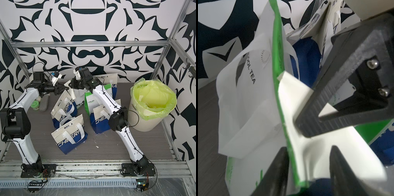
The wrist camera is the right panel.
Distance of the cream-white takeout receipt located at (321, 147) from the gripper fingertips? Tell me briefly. Looks like 11 millimetres.
